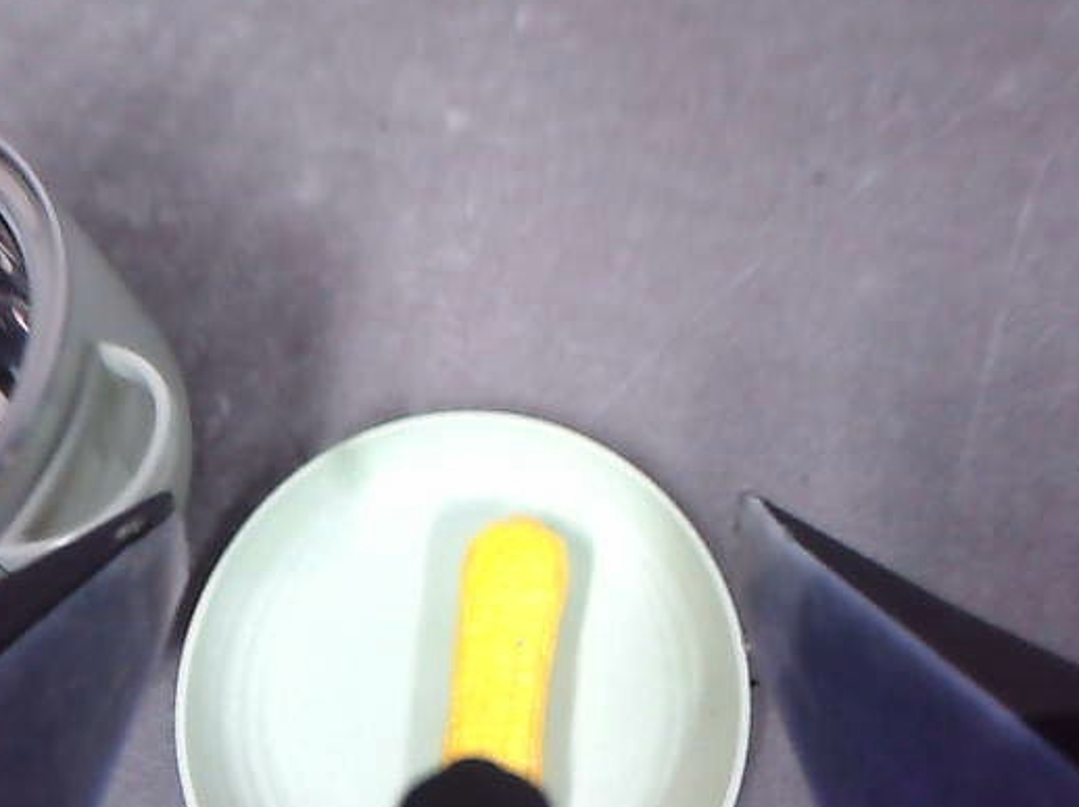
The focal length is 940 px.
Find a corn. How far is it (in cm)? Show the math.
Location: (514, 578)
Opposite edges: (490, 759), (523, 518)
Apparent span = sqrt((523 - 490)**2 + (759 - 518)**2) = 243 px
Physical span ~ 8.2 cm
Distance = focal length * physical span / apparent span = 940 * 8.2 / 243 = 31.7 cm
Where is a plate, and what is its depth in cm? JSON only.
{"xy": [314, 672], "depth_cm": 35.6}
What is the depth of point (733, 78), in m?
0.51
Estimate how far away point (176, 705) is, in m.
0.34
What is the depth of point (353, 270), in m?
0.46
